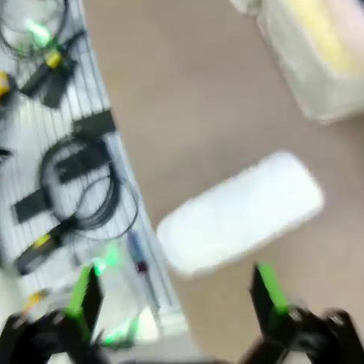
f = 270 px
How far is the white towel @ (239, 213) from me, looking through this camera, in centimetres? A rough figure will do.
Looks like 32 cm.
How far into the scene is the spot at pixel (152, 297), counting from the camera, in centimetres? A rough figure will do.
Estimated at 56 cm.
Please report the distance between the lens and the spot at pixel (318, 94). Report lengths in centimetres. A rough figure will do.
Roughly 30 cm.
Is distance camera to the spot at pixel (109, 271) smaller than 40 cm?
no
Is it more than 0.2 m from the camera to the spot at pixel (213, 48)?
yes
